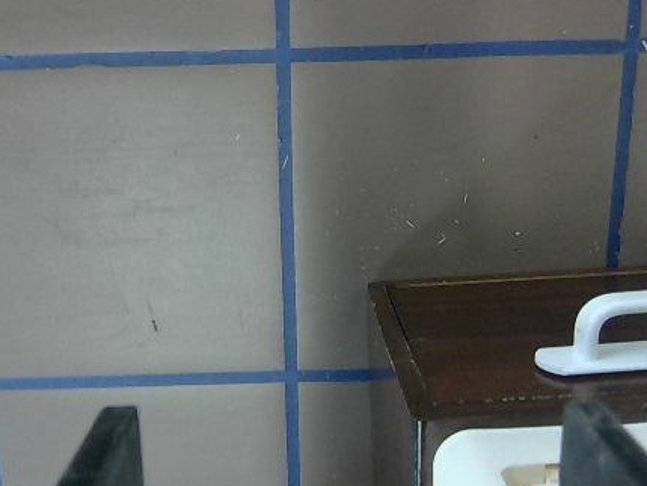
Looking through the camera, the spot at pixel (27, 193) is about 498 millimetres away.
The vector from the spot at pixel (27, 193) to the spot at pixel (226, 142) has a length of 148 millimetres.
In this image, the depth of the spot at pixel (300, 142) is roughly 496 millimetres.
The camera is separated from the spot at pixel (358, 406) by 545 millimetres.
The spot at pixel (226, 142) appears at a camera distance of 495 millimetres.
